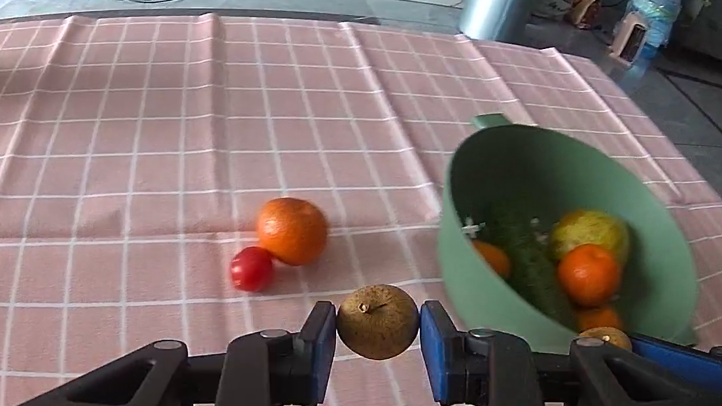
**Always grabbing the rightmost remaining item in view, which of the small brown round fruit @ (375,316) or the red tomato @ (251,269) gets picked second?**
The red tomato.

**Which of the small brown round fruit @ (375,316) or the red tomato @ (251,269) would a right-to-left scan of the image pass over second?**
The red tomato.

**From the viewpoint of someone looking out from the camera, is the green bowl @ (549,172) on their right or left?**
Right.

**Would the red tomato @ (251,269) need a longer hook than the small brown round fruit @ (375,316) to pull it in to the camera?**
Yes.

